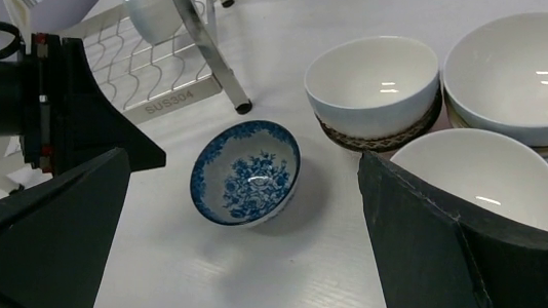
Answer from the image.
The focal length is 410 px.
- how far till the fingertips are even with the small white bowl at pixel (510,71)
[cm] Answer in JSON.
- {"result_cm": 16.2}
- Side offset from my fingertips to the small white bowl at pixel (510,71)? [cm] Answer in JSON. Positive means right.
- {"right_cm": 22.0}
